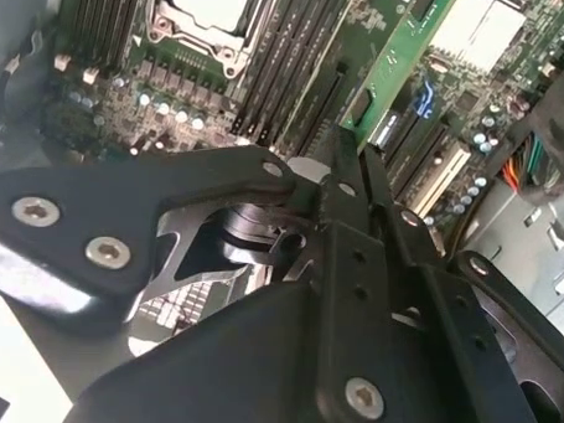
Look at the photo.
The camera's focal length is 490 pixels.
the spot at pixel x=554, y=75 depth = 297 mm
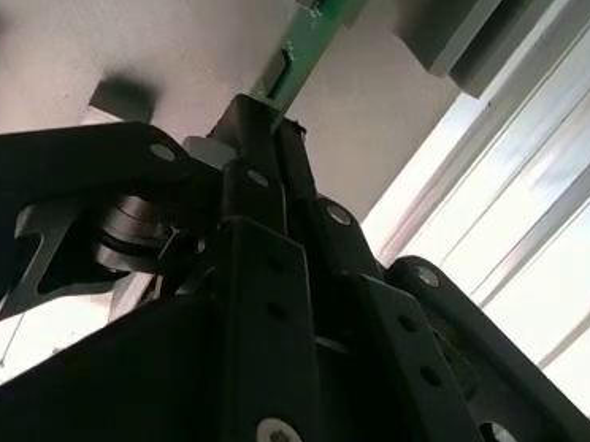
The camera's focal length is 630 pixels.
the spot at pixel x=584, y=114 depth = 192 mm
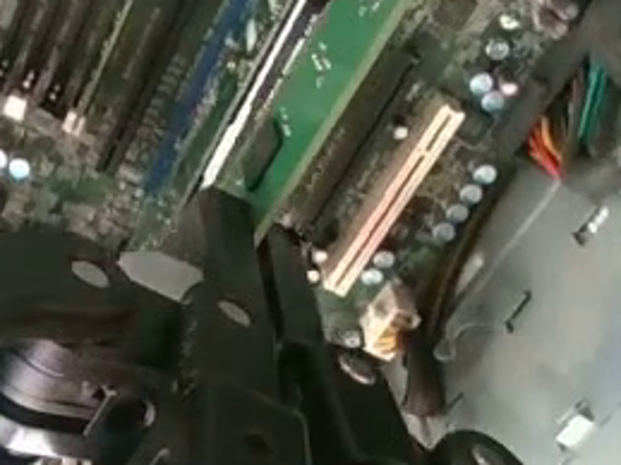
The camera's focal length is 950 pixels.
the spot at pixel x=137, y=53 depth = 341 mm
